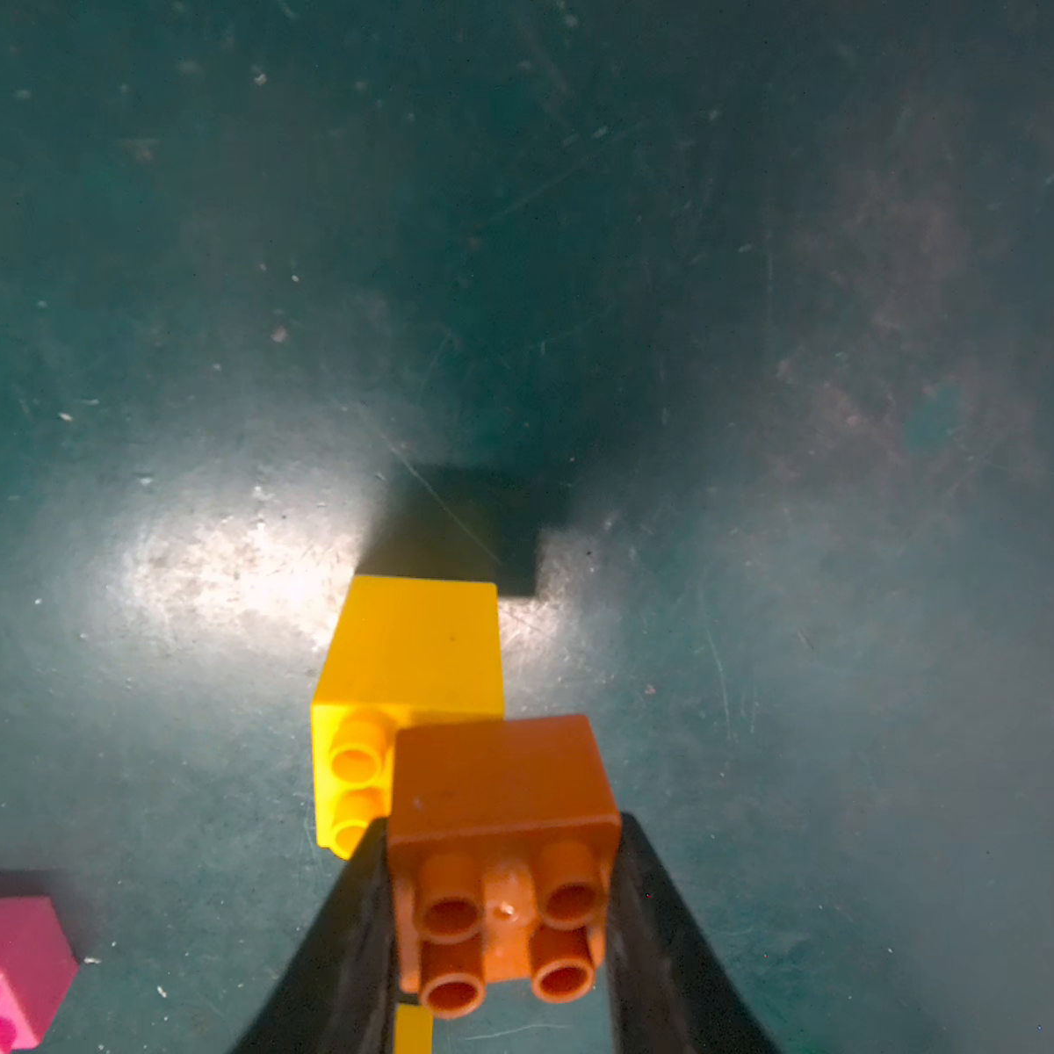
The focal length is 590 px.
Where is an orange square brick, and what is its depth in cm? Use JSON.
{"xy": [505, 814], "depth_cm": 7.4}
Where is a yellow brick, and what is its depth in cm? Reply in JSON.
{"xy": [412, 667], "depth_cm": 10.4}
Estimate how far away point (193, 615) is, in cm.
13.3
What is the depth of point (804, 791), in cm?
16.2
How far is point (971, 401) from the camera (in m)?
0.121
